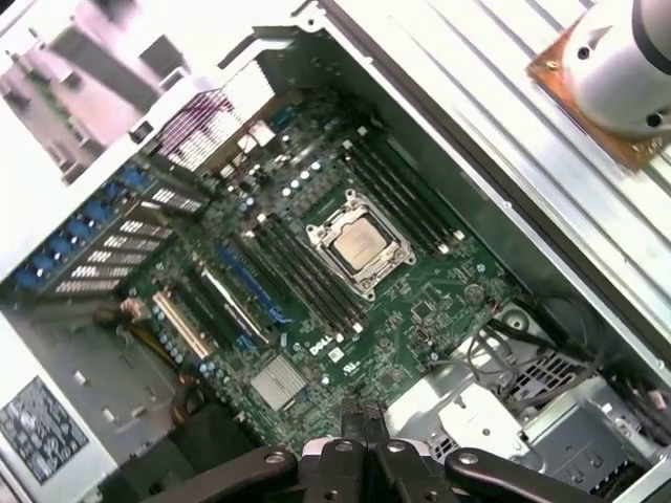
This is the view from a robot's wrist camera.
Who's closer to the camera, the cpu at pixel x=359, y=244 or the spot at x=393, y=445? The spot at x=393, y=445
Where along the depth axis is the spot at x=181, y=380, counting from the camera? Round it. 42cm
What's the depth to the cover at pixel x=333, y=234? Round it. 43cm
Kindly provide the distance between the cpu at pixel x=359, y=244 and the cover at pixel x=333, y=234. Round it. 3cm
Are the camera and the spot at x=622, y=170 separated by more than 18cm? Yes
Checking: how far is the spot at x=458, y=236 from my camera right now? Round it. 40cm
